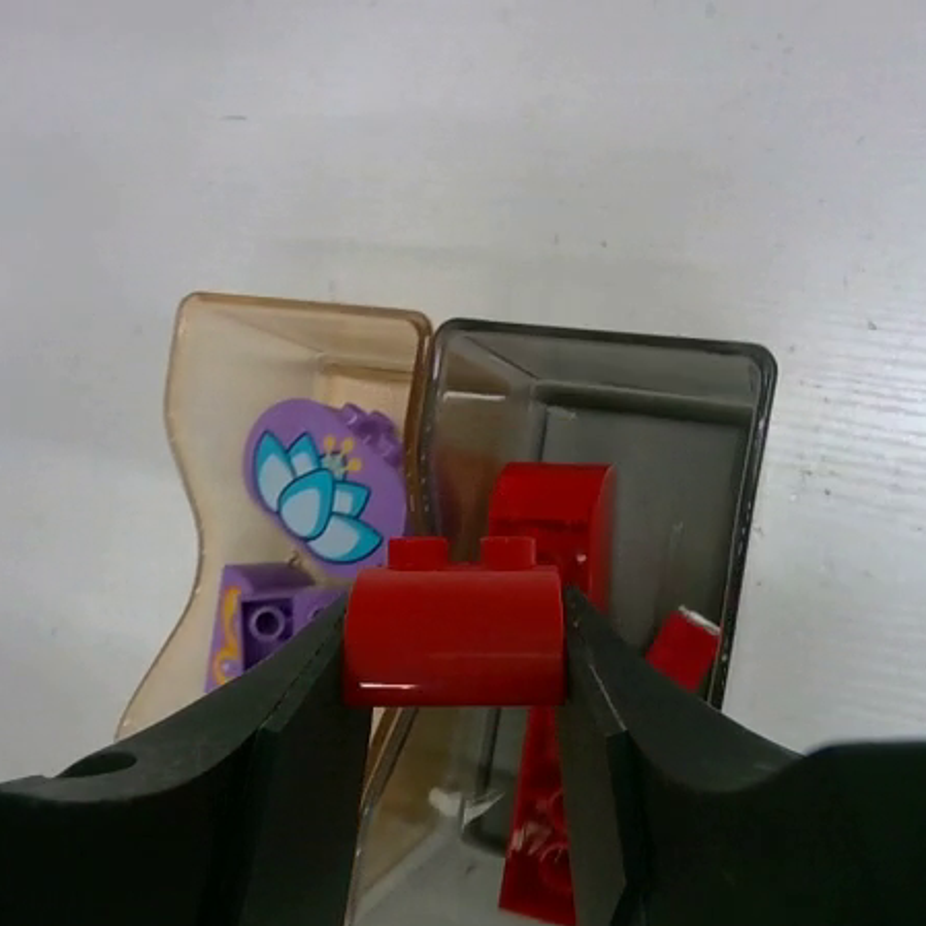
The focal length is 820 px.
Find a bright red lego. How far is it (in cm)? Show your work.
Position in the image: (444, 634)
Opposite edges: (345, 622), (561, 622)
Size in the image = 561 - 345 = 216 px
Physical size ~ 3.2 cm
Depth = focal length * physical size / size in the image = 820 * 3.2 / 216 = 12.1 cm
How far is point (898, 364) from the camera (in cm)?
21.8
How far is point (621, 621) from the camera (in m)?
0.24
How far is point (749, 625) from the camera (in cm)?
23.0
